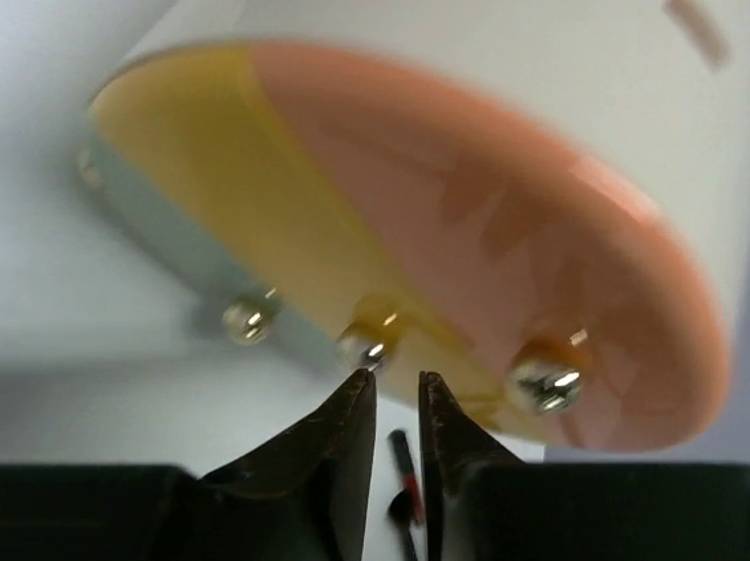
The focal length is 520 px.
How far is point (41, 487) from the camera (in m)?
0.03
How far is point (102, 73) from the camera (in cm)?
23.6
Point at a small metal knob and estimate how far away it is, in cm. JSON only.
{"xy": [544, 387], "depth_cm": 15.1}
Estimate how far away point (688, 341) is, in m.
0.12
